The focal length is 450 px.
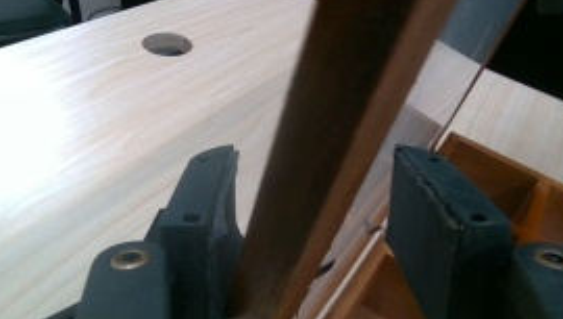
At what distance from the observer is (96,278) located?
0.211 feet

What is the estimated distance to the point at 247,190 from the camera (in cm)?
31.8

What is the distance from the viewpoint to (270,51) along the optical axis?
481mm

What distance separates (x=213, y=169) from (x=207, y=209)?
0.052ft

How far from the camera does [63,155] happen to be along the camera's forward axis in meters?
0.312

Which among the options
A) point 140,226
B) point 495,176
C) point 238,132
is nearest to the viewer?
point 140,226

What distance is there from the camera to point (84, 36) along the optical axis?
1.437 feet

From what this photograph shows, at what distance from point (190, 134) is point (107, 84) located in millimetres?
96

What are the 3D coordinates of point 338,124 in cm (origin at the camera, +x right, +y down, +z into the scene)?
(0.6, -0.4, 4.8)

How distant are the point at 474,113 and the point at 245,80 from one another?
0.231 m

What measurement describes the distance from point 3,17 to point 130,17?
23.59 inches

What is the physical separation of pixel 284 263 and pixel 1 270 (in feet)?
0.776

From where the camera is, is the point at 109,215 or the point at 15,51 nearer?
the point at 109,215

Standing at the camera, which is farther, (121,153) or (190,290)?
(121,153)

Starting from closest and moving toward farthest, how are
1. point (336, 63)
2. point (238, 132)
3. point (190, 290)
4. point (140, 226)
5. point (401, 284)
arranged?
point (336, 63), point (190, 290), point (401, 284), point (140, 226), point (238, 132)

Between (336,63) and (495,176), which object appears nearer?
(336,63)

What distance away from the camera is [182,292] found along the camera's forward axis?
0.250 ft

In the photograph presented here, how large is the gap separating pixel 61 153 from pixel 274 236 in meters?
0.294

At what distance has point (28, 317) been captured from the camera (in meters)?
0.223

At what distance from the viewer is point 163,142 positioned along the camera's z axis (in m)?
0.341

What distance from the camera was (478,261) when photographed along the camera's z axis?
71 mm

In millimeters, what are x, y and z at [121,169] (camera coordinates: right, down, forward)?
(-111, 7, 312)

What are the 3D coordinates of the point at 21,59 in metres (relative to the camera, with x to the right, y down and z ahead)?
(-0.229, -0.088, 0.390)
